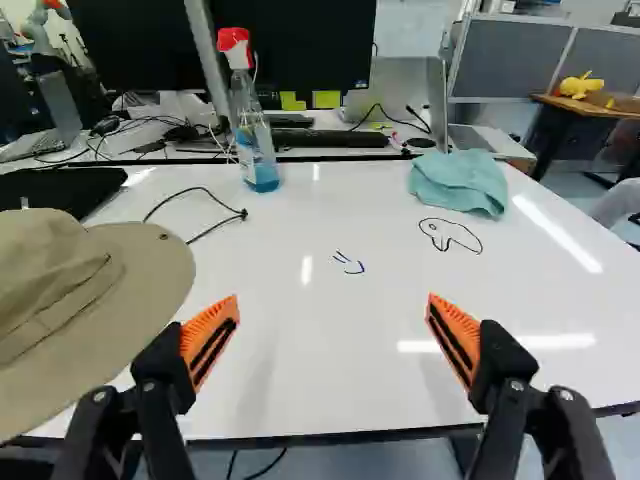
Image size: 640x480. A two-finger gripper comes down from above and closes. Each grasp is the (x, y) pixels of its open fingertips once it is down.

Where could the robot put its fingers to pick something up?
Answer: [[312, 417], [312, 458]]

